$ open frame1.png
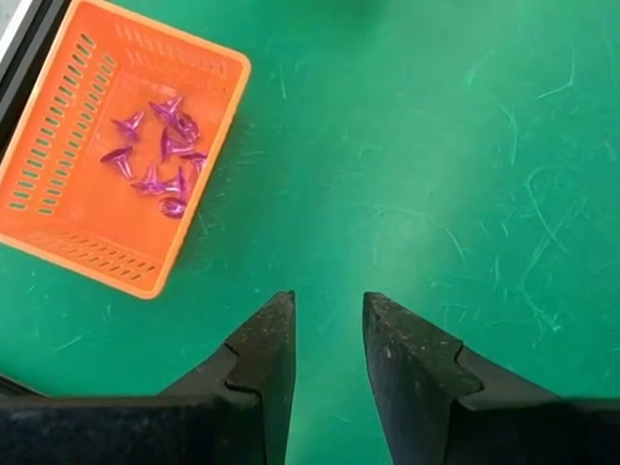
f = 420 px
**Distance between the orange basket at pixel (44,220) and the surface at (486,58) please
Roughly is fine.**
~331 millimetres

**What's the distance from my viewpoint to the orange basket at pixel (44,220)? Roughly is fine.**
~271 millimetres

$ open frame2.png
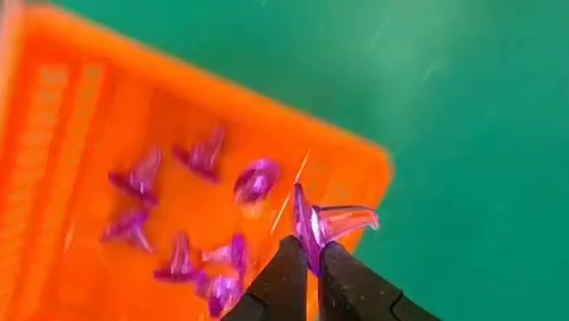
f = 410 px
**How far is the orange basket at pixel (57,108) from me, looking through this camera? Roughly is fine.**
~137 millimetres

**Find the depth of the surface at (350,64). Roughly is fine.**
~173 millimetres

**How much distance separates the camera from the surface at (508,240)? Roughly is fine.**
~202 millimetres

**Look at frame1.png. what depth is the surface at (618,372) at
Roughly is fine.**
~305 millimetres

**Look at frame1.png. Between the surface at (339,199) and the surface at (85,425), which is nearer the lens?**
the surface at (85,425)

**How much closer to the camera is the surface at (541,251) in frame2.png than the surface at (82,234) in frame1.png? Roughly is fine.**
76 millimetres

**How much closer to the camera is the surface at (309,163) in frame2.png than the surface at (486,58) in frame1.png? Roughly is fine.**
134 millimetres

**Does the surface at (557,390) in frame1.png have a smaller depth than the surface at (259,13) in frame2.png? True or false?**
false

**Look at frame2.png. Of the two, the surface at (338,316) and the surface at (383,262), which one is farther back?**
the surface at (383,262)

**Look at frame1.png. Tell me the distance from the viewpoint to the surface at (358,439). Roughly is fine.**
~292 millimetres

